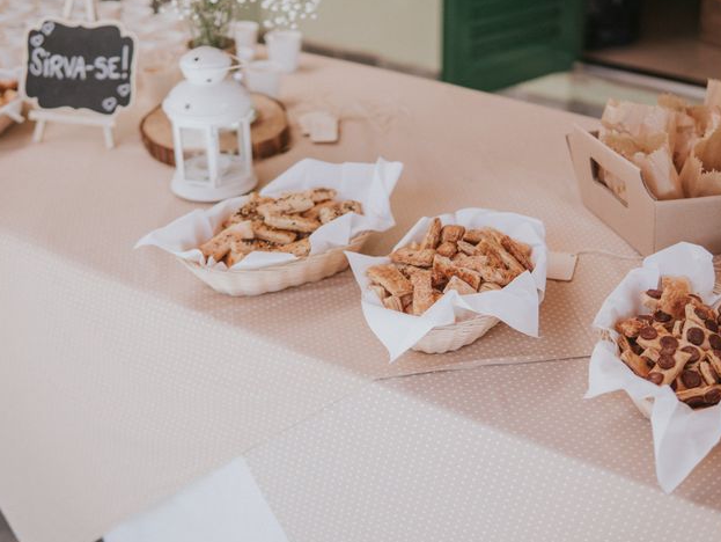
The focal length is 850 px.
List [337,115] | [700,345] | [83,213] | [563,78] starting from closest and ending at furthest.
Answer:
[700,345]
[83,213]
[337,115]
[563,78]

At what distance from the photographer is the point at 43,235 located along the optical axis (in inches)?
58.6

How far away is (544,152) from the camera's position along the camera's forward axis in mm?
1764

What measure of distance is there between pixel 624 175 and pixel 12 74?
4.65 ft

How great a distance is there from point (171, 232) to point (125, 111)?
2.61 feet

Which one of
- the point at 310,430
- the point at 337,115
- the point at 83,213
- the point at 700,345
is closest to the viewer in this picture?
the point at 700,345

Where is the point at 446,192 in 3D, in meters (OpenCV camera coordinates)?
(0.16, -0.15, 1.62)

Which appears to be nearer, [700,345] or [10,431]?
[700,345]

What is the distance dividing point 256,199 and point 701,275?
688mm

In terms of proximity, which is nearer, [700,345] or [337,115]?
[700,345]

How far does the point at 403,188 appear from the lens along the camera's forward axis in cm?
164

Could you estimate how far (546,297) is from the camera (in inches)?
50.7

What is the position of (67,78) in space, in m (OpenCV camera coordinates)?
(-0.62, -0.41, 1.80)

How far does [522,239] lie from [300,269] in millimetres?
331

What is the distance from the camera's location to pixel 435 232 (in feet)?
4.11

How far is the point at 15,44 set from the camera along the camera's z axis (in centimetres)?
208

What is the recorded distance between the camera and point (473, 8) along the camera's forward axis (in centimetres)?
404

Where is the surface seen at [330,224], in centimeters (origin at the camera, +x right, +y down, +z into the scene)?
(-4, -7, 127)

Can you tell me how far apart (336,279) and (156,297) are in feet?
0.91

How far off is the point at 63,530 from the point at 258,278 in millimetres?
762

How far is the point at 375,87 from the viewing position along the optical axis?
2.14m

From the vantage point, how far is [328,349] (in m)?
1.18
